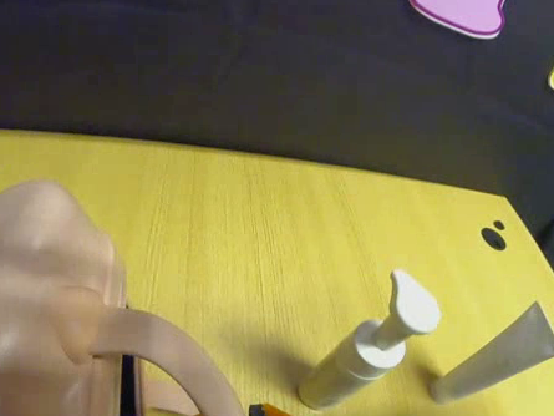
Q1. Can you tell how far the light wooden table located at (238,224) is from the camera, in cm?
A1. Depth: 49.5 cm.

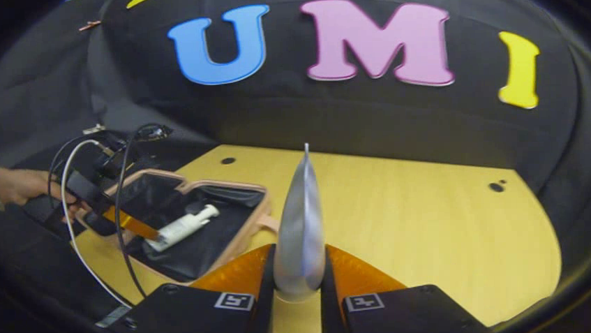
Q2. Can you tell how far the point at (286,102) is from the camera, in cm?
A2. Depth: 61.2 cm.

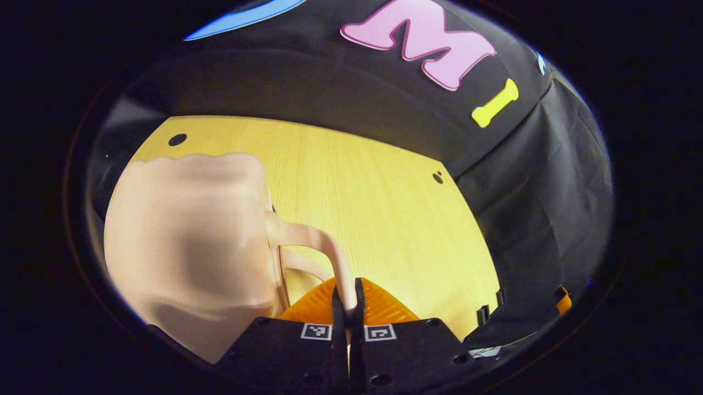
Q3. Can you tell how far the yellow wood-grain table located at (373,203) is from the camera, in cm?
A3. Depth: 40.9 cm.

